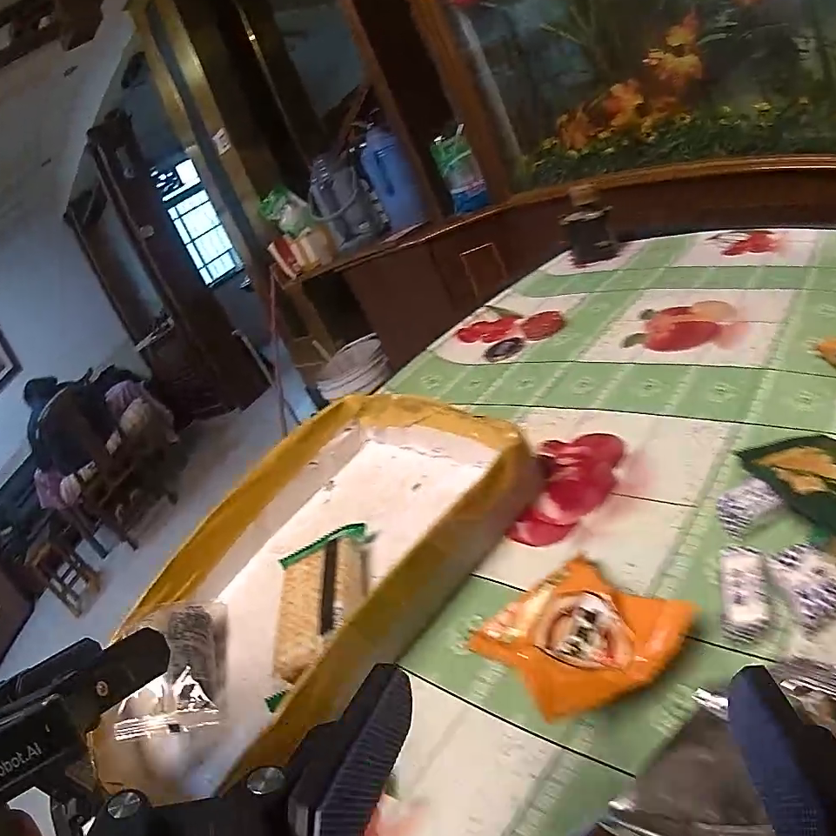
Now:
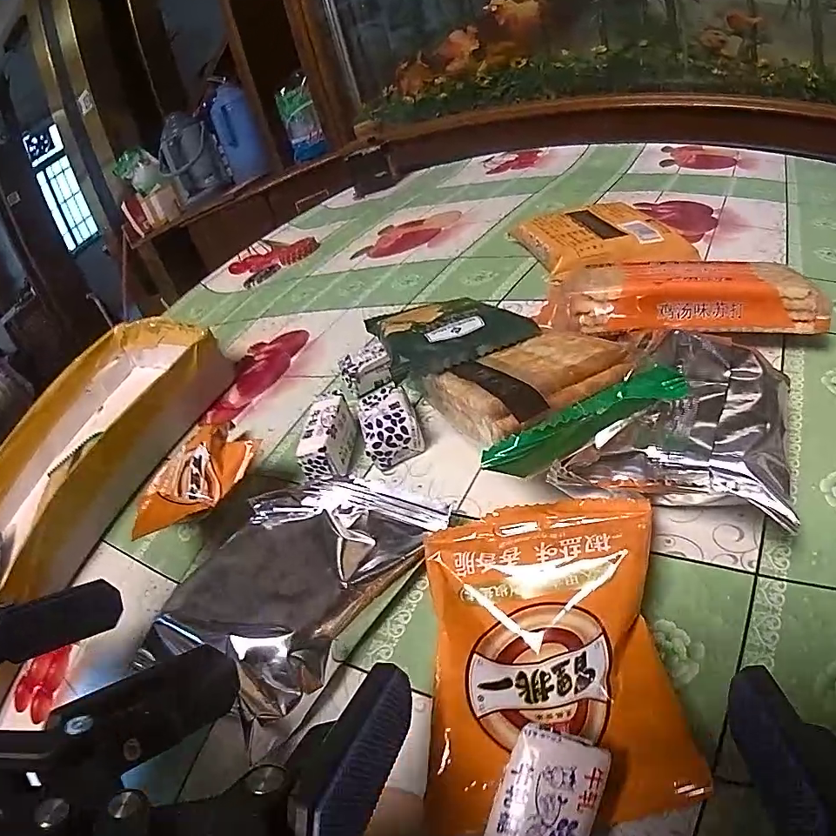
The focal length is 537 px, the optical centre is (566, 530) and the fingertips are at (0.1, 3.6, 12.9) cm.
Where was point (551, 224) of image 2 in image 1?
out of view
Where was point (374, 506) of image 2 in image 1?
[833, 691]
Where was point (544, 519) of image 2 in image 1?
out of view
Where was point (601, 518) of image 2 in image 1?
out of view
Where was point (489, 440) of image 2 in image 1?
out of view
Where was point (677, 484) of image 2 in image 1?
out of view
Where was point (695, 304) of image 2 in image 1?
out of view
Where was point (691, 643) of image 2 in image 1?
out of view
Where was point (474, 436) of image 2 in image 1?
out of view
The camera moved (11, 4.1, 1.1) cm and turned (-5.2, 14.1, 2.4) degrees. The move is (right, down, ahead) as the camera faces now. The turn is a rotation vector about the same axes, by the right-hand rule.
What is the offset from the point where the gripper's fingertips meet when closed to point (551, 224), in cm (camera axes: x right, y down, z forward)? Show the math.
In image 1: out of view, so can't triangulate
Depth ≈ 27.3 cm
Right of the camera ≈ -0.9 cm
Down from the camera ≈ -17.6 cm
From the fingertips = (right, down, depth) - fingertips = (-0.9, -17.6, 27.3) - (0.1, 3.6, 12.9) = (-1.0, -21.2, 14.4) cm
If I closed now, would that point be between the fingertips? no
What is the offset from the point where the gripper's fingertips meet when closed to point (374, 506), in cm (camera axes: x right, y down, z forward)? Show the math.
In image 1: (833, 691)
Lens distortion: too large to triangulate
Depth ≈ 16.2 cm
Right of the camera ≈ -6.1 cm
Down from the camera ≈ -0.8 cm
From the fingertips = (right, down, depth) - fingertips = (-6.1, -0.8, 16.2) - (0.1, 3.6, 12.9) = (-6.2, -4.4, 3.3) cm
If I closed now, would that point be between the fingertips? no
